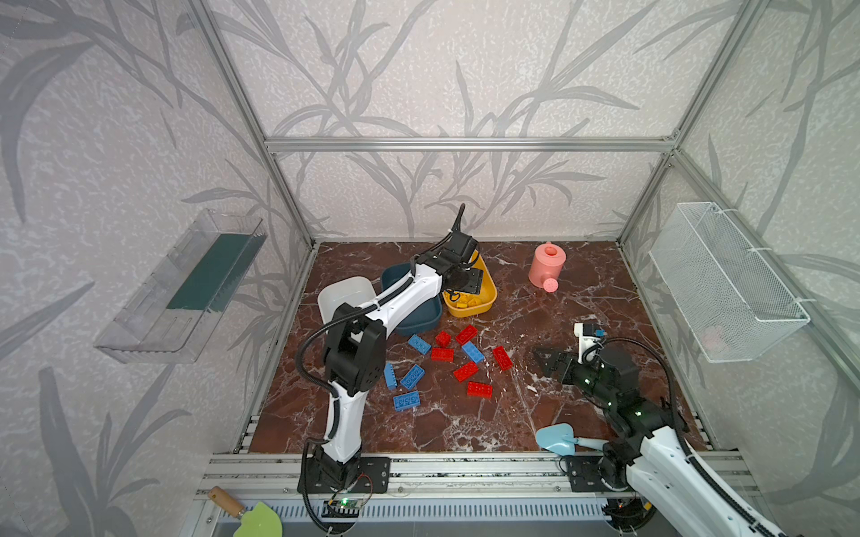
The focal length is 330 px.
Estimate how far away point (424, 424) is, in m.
0.824
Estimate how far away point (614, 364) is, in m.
0.618
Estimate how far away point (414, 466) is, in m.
0.774
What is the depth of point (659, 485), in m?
0.584
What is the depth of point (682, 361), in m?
0.969
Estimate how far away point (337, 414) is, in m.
0.571
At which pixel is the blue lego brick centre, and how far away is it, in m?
(475, 354), 0.926 m
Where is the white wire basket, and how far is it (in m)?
(730, 313), 0.778 m
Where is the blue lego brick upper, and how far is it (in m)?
(421, 344), 0.959 m
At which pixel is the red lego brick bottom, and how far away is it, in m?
(481, 390), 0.859 m
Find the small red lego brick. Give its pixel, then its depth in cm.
(443, 339), 93.5 cm
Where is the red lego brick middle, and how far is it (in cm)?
(470, 369), 89.6 cm
